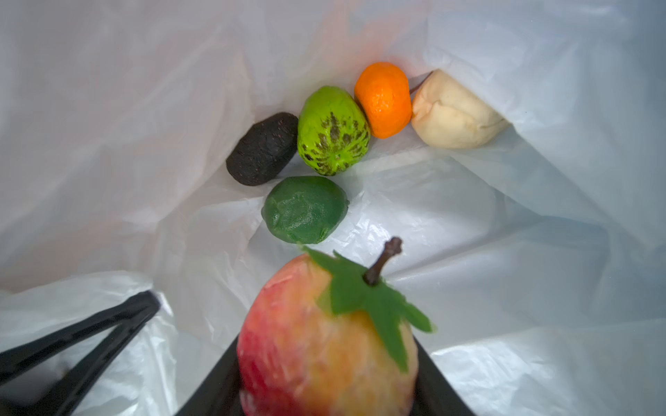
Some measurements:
- Is the dark green fruit at x=306, y=205 too wide for the robot's fingers, which open to 4 centimeters? (Y/N)
- Y
- Quick one: in the image, is the orange fruit at x=382, y=84 down or up from the dark green fruit at x=306, y=205?
- up
- Fingers open to 6 centimeters. Is the orange fruit at x=382, y=84 narrow enough for them? (Y/N)
- Y
- Looking at the gripper camera image, is the bright green fruit at x=334, y=132 narrower than 3 centimeters? (Y/N)
- N
